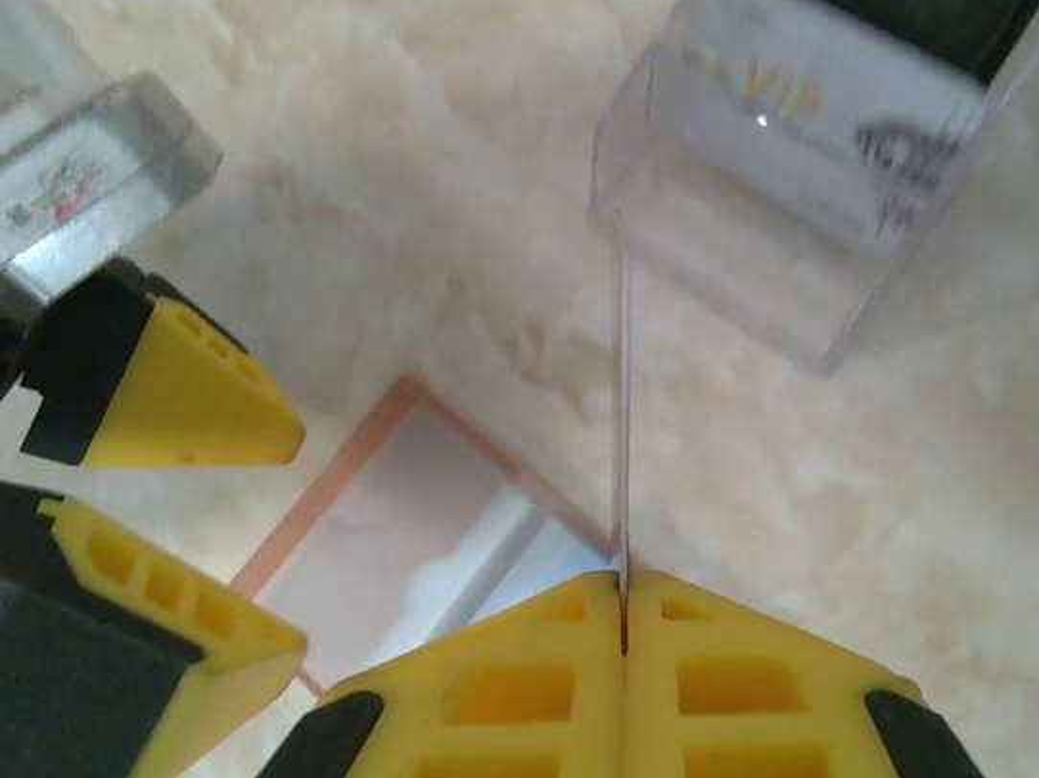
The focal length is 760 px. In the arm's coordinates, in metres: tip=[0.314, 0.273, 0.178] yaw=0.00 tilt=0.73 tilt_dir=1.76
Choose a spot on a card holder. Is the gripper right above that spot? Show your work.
Card holder: pixel (413, 531)
Spot straight below the gripper: (699, 563)
Offset right in the picture: about -0.099 m
Offset up in the picture: about 0.011 m
Picture right, in the arm's axes = (cos(yaw), sin(yaw)) = (cos(0.00), sin(0.00)) = (1.000, 0.000)
Picture up, in the arm's axes = (-sin(yaw), cos(yaw)) = (0.000, 1.000)
Move = offset right * picture right + offset up * picture up = -0.099 * (1.000, 0.000) + 0.011 * (0.000, 1.000) = (-0.099, 0.011) m
New position = tip + move = (0.314, 0.273) + (-0.099, 0.011) = (0.215, 0.284) m
Distance to move = sqrt((-0.099)^2 + 0.011^2) = 0.100 m
Lined up (within 0.02 m)? 0.100 >= 0.02, so no
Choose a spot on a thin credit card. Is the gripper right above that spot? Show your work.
Thin credit card: pixel (623, 416)
Spot straight below the gripper: (699, 563)
Offset right in the picture: about -0.024 m
Offset up in the picture: about 0.050 m
Picture right, in the arm's axes = (cos(yaw), sin(yaw)) = (cos(0.00), sin(0.00)) = (1.000, 0.000)
Picture up, in the arm's axes = (-sin(yaw), cos(yaw)) = (0.000, 1.000)
Move = offset right * picture right + offset up * picture up = -0.024 * (1.000, 0.000) + 0.050 * (0.000, 1.000) = (-0.024, 0.050) m
New position = tip + move = (0.314, 0.273) + (-0.024, 0.050) = (0.290, 0.323) m
Distance to move = sqrt((-0.024)^2 + 0.050^2) = 0.055 m
Lined up (within 0.02 m)? 0.055 >= 0.02, so no
